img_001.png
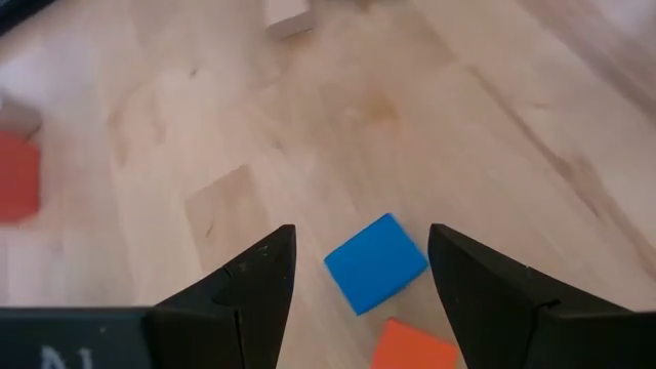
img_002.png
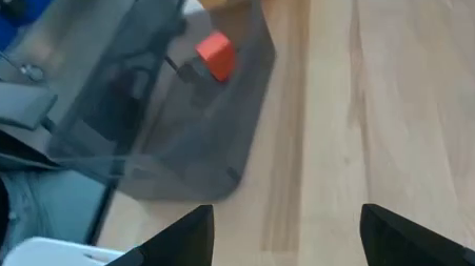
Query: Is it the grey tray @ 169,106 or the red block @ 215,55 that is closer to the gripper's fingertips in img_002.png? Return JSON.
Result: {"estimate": "red block"}
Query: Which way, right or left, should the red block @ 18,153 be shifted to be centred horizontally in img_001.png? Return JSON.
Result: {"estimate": "right"}
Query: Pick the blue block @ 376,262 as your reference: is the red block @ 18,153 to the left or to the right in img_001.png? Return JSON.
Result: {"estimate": "left"}
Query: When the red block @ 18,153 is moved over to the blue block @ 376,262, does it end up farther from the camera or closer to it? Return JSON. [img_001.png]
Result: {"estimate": "closer"}
